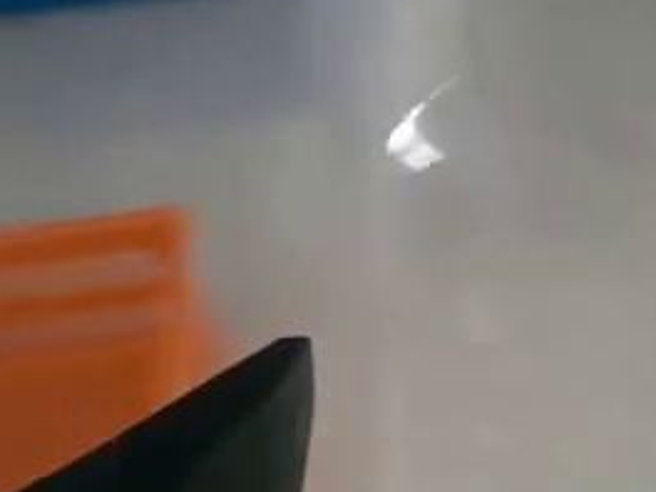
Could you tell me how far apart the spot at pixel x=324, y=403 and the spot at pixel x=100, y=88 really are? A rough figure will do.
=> Around 16 centimeters
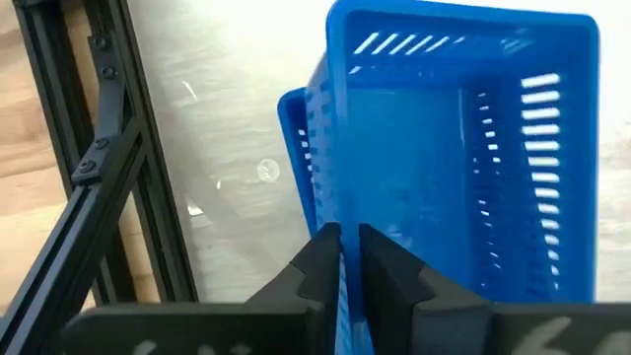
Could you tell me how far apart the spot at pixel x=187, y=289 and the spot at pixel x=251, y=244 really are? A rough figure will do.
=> Around 6 centimeters
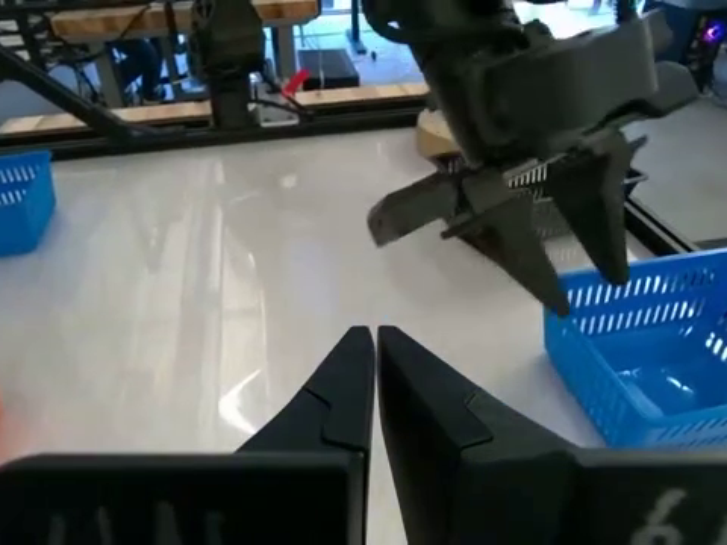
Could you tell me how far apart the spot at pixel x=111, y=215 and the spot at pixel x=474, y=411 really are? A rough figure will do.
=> Around 53 centimeters
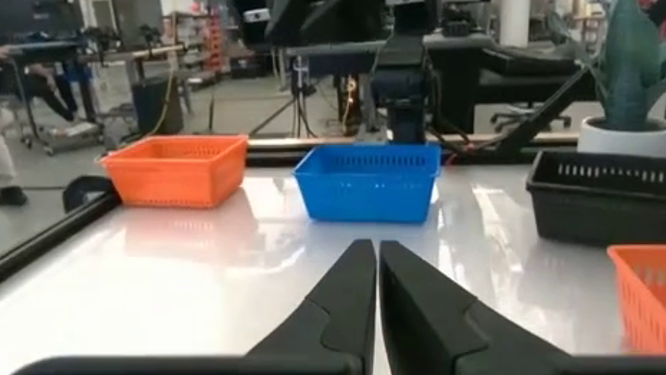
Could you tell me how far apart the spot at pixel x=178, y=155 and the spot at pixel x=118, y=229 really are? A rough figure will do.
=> Around 18 centimeters
